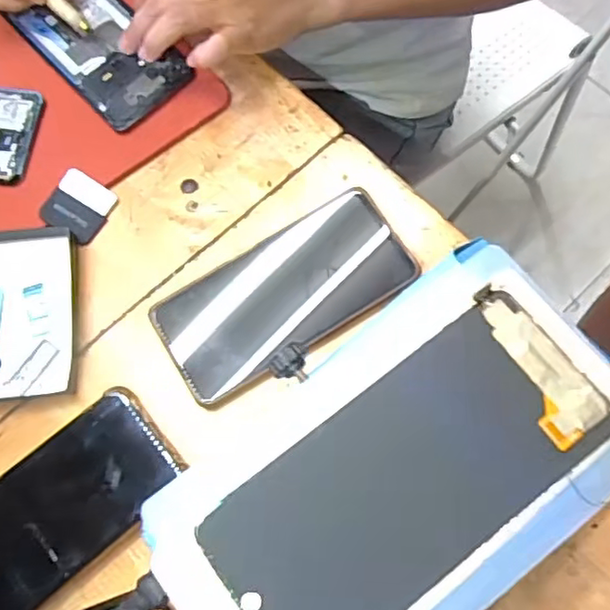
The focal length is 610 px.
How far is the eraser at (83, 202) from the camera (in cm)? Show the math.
Opposite edges: (84, 173), (48, 226)
Physical span: about 4.4 cm
Apparent span = sqrt((84 - 48)^2 + (226 - 173)^2) = 64 px
Distance from the camera = focal length * physical span / apparent span = 610 * 4.4 / 64 = 41.9 cm
